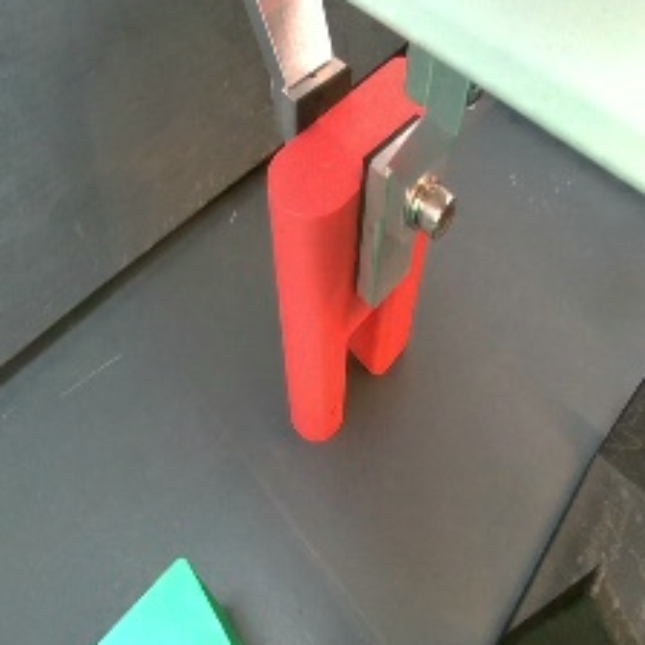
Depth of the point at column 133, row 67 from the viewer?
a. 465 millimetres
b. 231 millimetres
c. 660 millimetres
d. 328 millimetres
b
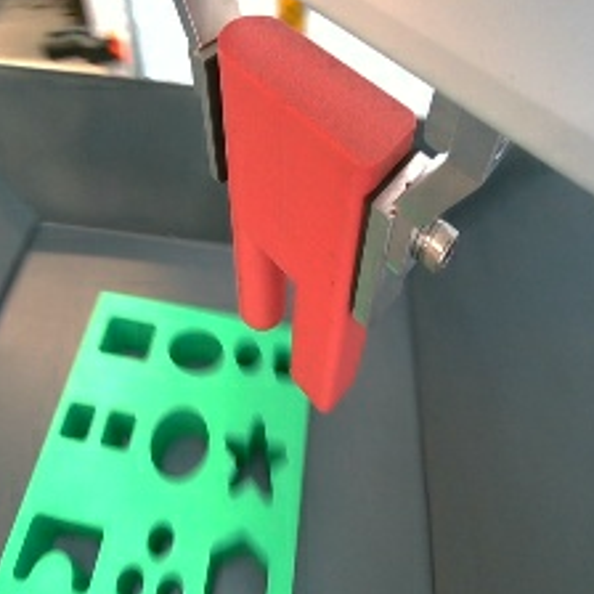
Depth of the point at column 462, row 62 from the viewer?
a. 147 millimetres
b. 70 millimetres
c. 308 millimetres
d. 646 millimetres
b
